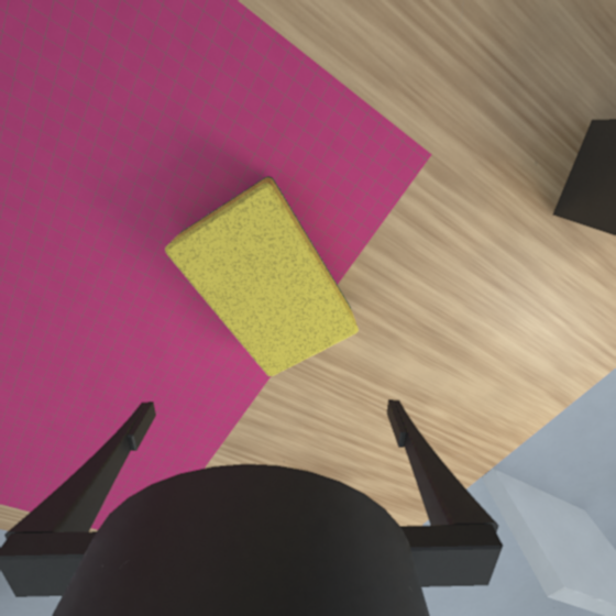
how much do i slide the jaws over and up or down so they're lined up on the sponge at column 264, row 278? Left: 9 millimeters; up: 26 millimeters.
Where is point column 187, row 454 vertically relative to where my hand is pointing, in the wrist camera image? Down: 153 millimeters.
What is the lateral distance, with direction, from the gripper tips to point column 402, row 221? Right: 77 millimeters.
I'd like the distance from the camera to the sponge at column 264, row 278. 199 millimeters.
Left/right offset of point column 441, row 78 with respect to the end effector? Right: 89 millimeters.
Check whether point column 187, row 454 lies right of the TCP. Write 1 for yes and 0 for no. 0
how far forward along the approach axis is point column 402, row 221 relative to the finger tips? 113 millimeters.
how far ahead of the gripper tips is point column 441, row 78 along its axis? 108 millimeters.
